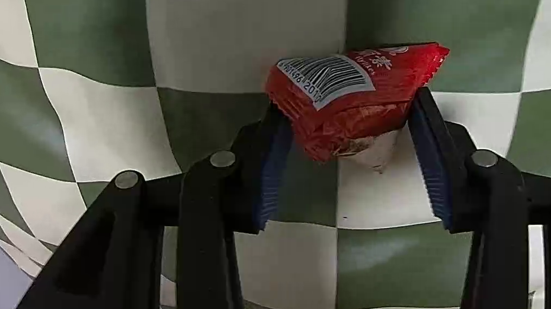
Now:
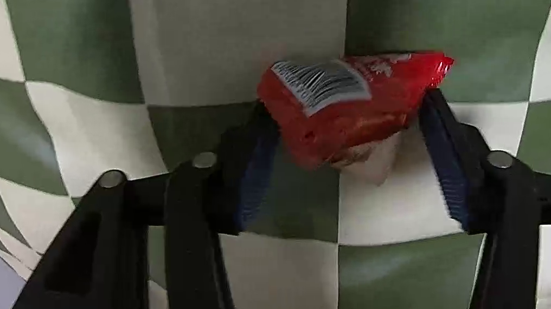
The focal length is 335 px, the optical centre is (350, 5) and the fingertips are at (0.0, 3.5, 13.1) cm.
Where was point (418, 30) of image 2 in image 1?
[416, 23]
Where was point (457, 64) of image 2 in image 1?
[453, 55]
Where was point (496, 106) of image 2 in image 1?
[490, 96]
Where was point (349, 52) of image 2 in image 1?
[350, 46]
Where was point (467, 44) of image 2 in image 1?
[462, 36]
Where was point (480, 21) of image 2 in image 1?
[473, 14]
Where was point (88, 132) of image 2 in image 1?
[98, 118]
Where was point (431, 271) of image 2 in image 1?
[430, 260]
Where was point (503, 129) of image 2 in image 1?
[495, 120]
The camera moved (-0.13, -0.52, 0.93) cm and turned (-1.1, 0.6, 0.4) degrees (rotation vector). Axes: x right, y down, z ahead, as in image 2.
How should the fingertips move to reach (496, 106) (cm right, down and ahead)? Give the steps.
In image 1: (490, 96)
Lens distortion: too large to triangulate
Estimated depth ≈ 12.2 cm
Right of the camera ≈ 5.9 cm
Down from the camera ≈ 4.1 cm
Offset = (right, down, depth) - fingertips = (5.9, 4.1, 12.2) - (0.0, 3.5, 13.1) = (5.9, 0.6, -0.9) cm
Is that point where the fingertips would close? no
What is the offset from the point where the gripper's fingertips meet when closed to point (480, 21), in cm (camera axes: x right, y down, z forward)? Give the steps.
In image 1: (473, 14)
Lens distortion: too large to triangulate
Estimated depth ≈ 11.4 cm
Right of the camera ≈ 4.7 cm
Down from the camera ≈ 0.6 cm
Offset = (right, down, depth) - fingertips = (4.7, 0.6, 11.4) - (0.0, 3.5, 13.1) = (4.7, -2.9, -1.7) cm
Is that point where the fingertips would close? no
